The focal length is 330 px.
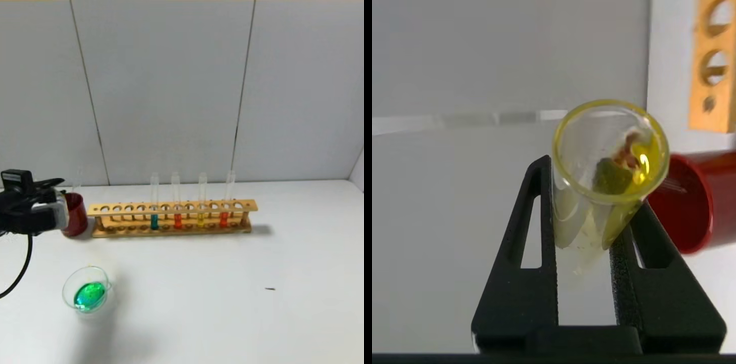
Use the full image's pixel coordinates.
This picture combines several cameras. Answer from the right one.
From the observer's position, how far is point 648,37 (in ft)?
1.366

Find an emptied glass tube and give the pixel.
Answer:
(604, 171)

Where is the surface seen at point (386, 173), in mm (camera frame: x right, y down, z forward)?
(-195, -9, 372)

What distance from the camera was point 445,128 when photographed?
37.7cm

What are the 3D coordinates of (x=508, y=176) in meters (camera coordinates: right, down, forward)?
(-0.058, -0.008, 0.414)

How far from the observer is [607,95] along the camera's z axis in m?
0.421

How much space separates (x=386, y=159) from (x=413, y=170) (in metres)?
0.030

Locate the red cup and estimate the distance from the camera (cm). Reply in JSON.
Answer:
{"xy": [726, 199], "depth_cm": 23.2}

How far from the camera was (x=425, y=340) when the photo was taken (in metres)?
0.444

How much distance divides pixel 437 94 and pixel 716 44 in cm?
28.3

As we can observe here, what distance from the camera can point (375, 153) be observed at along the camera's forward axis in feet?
1.191

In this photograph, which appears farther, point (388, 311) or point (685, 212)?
point (388, 311)

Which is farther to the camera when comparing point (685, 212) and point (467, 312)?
point (467, 312)

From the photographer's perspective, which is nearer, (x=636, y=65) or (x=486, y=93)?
(x=486, y=93)

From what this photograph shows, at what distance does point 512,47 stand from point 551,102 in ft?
0.259

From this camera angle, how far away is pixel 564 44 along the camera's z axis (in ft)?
1.274

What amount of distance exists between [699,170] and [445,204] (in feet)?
0.963

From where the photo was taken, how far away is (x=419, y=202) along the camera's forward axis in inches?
15.42

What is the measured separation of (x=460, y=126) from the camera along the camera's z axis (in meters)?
0.381
